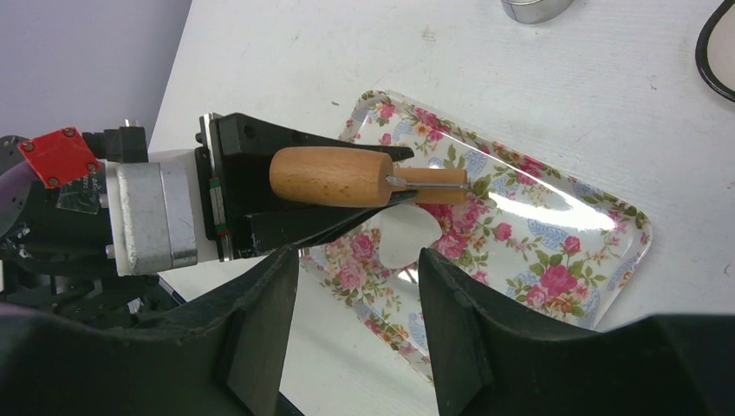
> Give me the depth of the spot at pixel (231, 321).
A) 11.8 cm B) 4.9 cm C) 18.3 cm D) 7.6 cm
D
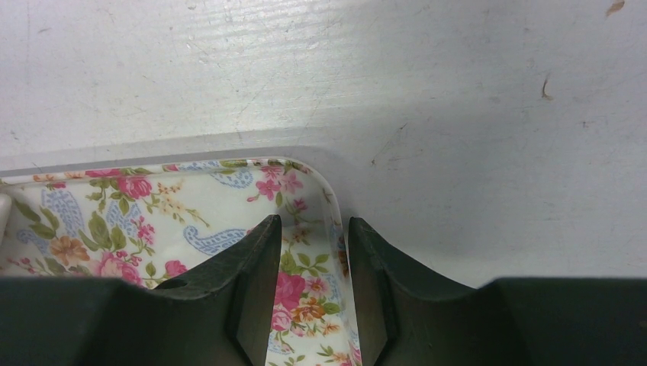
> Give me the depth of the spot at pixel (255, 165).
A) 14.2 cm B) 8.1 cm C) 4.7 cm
A
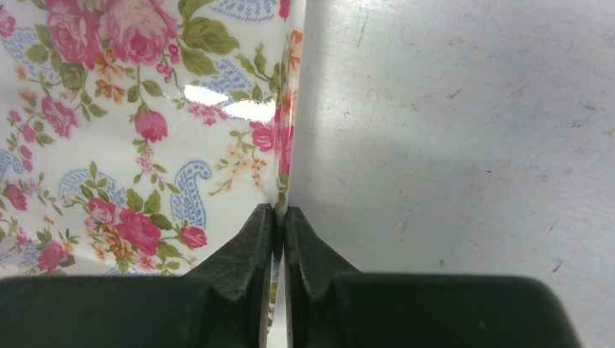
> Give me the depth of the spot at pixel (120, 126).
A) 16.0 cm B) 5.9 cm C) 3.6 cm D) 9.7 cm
A
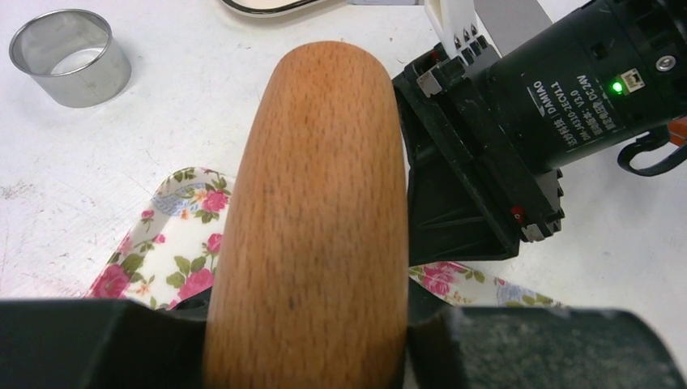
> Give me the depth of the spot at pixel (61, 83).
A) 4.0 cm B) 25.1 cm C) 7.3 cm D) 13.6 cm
B
